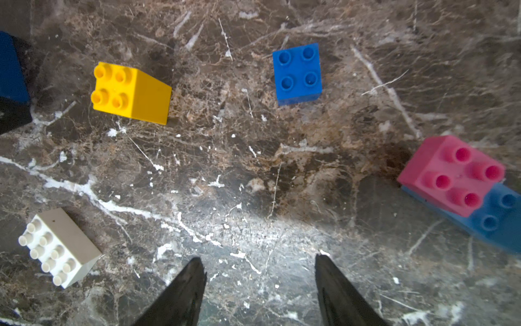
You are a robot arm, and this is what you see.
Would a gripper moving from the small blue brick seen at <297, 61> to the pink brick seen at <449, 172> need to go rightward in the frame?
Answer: yes
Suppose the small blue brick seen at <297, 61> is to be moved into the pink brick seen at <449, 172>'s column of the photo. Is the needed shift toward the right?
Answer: yes
